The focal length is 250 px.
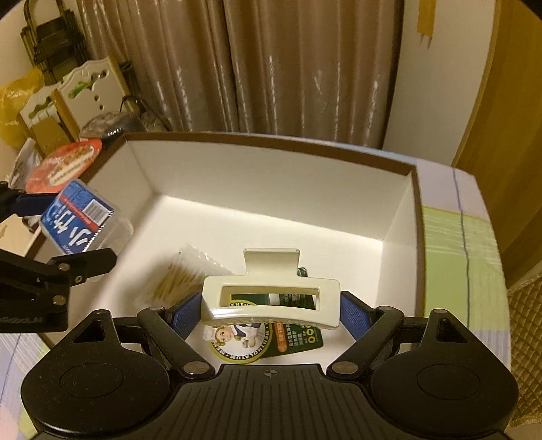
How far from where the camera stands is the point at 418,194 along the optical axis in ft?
0.57

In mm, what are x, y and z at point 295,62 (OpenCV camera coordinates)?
(125, -857, 1044)

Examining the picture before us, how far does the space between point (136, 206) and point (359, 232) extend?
30.7 centimetres

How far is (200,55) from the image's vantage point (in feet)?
3.54

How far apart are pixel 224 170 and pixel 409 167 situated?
7.52 inches

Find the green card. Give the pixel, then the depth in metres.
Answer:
[271,342], 0.226 metres

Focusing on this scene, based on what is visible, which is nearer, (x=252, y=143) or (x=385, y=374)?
(x=385, y=374)

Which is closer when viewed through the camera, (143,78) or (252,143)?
(252,143)

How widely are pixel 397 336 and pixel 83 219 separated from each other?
0.20 meters

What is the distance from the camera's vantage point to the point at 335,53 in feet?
3.03

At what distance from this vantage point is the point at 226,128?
4.641ft

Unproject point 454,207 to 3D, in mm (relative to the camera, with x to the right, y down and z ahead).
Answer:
(273, -40, 303)

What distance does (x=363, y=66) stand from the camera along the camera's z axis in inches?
36.24

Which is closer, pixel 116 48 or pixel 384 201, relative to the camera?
pixel 384 201

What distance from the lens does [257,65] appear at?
110.5 cm

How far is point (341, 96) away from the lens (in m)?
1.09

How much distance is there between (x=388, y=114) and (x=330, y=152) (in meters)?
1.11

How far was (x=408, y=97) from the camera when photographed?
0.72 m
